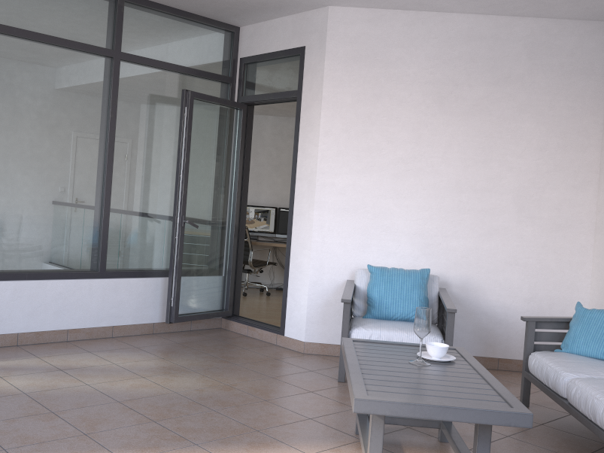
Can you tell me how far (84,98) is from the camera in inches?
211

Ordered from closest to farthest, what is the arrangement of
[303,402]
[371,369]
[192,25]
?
[371,369] < [303,402] < [192,25]

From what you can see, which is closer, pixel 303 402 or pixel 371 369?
pixel 371 369

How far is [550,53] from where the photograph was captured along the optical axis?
18.0 feet

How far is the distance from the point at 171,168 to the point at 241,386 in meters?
2.33

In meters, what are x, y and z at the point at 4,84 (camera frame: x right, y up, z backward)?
(-2.23, 1.06, -4.92)

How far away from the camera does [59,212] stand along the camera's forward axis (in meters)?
5.29

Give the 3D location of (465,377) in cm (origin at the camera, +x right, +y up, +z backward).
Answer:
(78, -72, -323)

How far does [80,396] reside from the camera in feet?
13.0

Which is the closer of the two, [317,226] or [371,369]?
[371,369]

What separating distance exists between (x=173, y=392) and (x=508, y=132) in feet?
11.0

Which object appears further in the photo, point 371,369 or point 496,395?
point 371,369

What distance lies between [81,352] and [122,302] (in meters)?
0.73

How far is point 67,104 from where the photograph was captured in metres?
5.27

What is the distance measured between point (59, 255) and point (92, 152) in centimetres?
88

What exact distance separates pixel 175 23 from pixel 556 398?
14.1 ft

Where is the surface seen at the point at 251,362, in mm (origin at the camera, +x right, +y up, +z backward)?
(-389, -1045, -5151)

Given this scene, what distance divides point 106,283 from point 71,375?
1283mm

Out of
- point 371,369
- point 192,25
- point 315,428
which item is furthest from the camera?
point 192,25

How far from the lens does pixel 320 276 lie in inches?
219

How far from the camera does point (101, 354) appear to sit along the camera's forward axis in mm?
5009

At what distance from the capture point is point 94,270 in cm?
553

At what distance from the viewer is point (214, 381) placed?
453 centimetres
